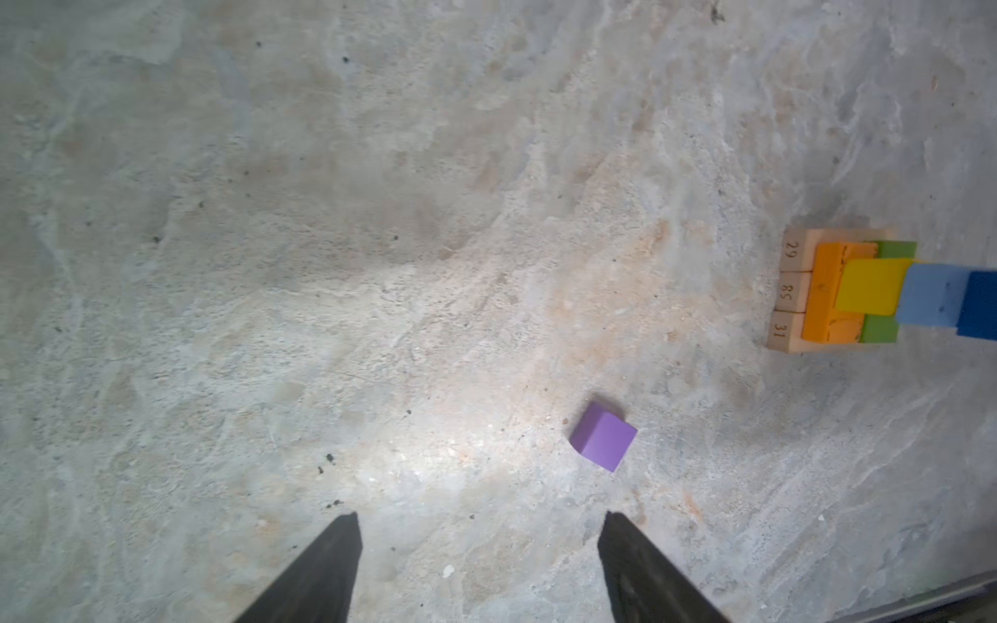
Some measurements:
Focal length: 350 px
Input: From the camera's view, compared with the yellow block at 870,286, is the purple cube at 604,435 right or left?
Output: left
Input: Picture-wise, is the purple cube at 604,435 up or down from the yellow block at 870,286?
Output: down
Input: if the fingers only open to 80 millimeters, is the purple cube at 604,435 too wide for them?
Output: no
